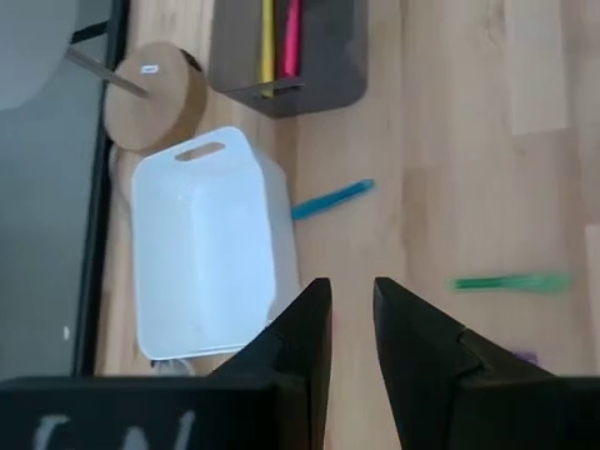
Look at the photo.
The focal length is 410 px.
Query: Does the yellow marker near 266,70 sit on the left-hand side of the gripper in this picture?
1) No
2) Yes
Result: 2
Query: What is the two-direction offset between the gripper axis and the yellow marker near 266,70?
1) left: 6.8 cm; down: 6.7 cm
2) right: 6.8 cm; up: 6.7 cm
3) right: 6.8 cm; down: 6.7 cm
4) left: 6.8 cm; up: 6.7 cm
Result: 4
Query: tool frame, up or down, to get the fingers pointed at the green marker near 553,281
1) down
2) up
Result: 1
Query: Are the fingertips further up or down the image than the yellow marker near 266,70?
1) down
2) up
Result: 1
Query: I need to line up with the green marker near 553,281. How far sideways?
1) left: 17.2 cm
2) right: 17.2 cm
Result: 2
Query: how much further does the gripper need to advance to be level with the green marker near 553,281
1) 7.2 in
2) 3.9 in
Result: 1
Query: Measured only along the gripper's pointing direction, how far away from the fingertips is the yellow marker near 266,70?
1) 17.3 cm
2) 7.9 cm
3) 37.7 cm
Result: 3
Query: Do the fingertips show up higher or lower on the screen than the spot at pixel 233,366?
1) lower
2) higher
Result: 2
